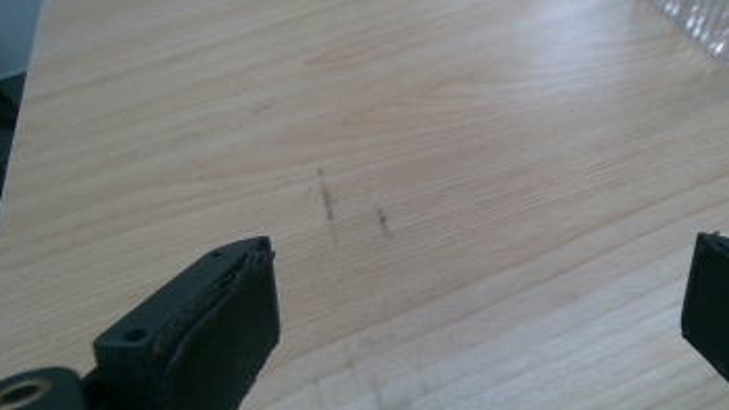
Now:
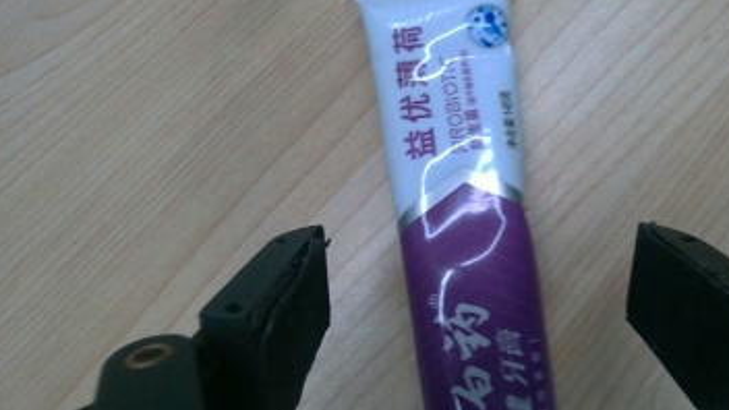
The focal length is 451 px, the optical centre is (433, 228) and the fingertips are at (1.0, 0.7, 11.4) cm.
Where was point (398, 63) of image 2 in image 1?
out of view
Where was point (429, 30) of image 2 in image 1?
out of view
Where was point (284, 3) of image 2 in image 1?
[705, 106]
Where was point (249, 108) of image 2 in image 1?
[665, 155]
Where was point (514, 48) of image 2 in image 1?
out of view
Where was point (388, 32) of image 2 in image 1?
out of view
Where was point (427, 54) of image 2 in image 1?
out of view
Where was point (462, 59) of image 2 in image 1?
out of view
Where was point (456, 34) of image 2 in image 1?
out of view
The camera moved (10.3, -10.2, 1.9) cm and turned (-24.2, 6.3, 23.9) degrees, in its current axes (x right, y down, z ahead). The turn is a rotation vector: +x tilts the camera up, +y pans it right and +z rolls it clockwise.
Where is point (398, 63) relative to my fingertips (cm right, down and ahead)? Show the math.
In image 1: out of view, so can't triangulate
Depth by eye ≈ 12.2 cm
Right of the camera = (x − centre x) × depth ÷ focal length = (398 − 433) × 12.2 ÷ 451 = -0.9 cm
Down from the camera = (y − centre y) × depth ÷ focal length = (63 − 228) × 12.2 ÷ 451 = -4.5 cm
From the fingertips = (right, down, depth) − fingertips = (-0.9, -4.5, 12.2) − (1.0, 0.7, 11.4) = (-1.9, -5.2, 0.8) cm
Would closing now pinch that exact spot? no
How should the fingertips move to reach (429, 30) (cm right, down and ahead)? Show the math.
In image 1: out of view, so can't triangulate
Depth by eye ≈ 12.3 cm
Right of the camera = (x − centre x) × depth ÷ focal length = (429 − 433) × 12.3 ÷ 451 = -0.1 cm
Down from the camera = (y − centre y) × depth ÷ focal length = (30 − 228) × 12.3 ÷ 451 = -5.4 cm
From the fingertips = (right, down, depth) − fingertips = (-0.1, -5.4, 12.3) − (1.0, 0.7, 11.4) = (-1.1, -6.1, 0.9) cm
Would closing now pinch that exact spot? no
